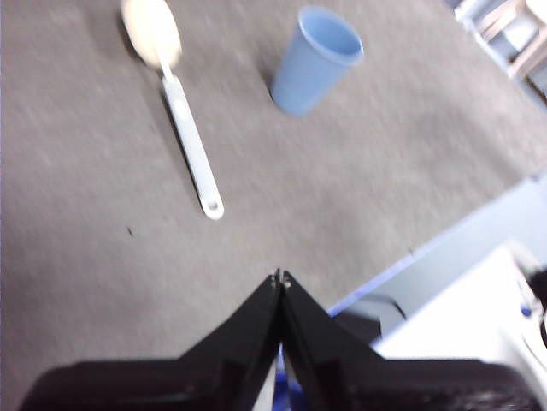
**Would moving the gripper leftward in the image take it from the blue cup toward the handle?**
yes

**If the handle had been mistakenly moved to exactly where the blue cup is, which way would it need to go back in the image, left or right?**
left

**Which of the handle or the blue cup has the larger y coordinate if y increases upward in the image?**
the blue cup

